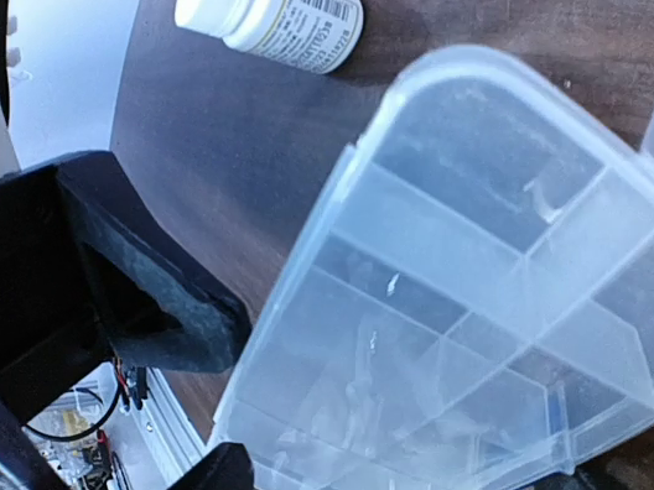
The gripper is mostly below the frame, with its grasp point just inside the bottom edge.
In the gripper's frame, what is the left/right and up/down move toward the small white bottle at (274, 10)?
It's 1.4 inches to the left and 4.2 inches up in the gripper's frame.
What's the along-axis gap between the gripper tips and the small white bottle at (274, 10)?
2.6 inches from the fingertips.
